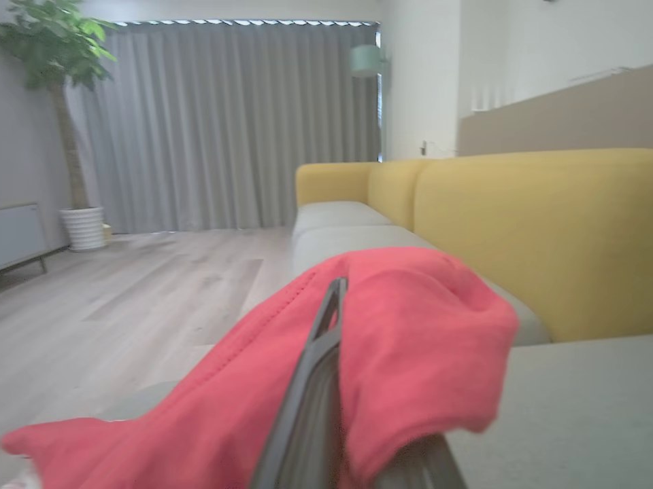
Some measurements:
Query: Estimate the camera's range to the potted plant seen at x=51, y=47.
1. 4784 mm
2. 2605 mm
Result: 2
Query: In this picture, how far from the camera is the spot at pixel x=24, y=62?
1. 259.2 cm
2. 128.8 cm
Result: 1
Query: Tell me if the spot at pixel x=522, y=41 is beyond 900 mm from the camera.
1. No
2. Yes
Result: 2
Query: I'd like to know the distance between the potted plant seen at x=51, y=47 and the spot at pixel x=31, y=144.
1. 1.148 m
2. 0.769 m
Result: 2
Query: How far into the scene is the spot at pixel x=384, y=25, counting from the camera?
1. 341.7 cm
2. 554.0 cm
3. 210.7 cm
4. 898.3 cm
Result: 1
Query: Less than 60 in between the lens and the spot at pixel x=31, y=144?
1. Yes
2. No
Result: 2
